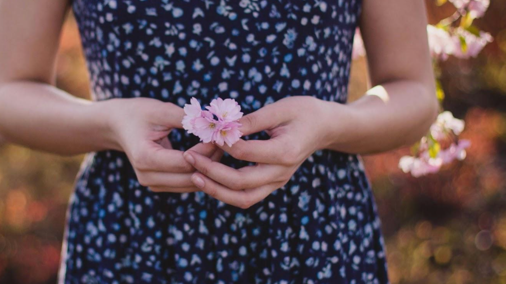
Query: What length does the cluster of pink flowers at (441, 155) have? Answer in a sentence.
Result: I'd put the cluster of pink flowers at (441, 155) at 85 mm.
